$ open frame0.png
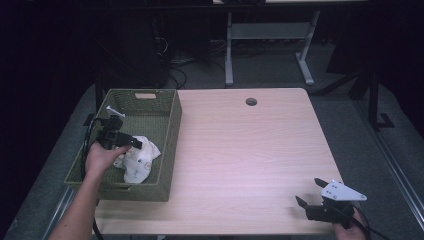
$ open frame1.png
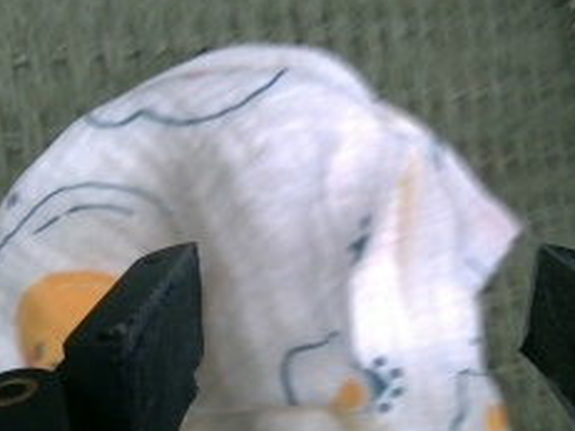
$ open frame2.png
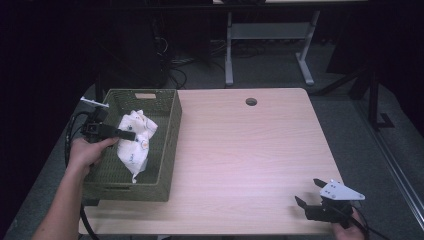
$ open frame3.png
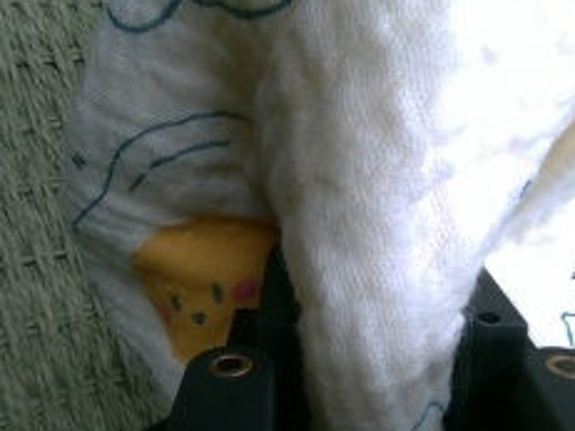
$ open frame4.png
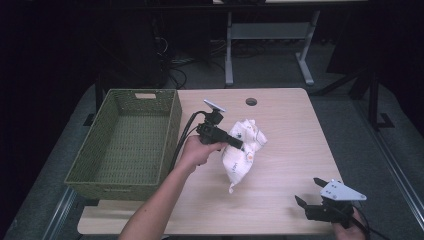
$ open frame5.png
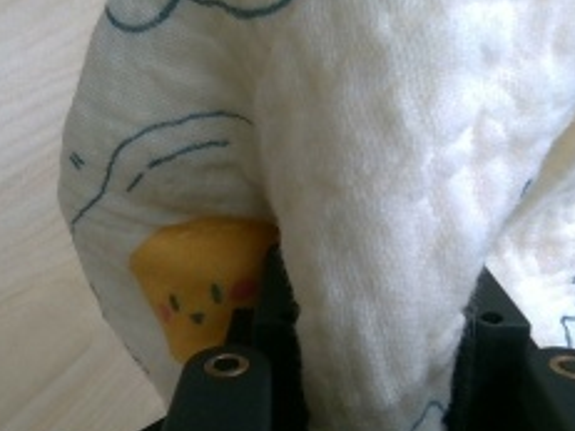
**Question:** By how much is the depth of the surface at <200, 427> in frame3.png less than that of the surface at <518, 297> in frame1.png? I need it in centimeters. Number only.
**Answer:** 12.5

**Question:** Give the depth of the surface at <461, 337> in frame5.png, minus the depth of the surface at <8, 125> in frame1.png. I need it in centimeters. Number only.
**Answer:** -8.9

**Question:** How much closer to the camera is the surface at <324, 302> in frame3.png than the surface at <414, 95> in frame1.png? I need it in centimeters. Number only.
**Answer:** 11.7

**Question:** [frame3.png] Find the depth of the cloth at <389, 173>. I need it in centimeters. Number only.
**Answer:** 6.9

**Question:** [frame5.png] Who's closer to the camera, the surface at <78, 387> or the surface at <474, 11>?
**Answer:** surface at <474, 11>

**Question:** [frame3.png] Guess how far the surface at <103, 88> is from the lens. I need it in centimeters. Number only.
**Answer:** 8.9

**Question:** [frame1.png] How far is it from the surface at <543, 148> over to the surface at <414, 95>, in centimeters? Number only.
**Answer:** 5.2

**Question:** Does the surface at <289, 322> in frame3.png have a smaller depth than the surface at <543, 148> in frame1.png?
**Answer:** yes

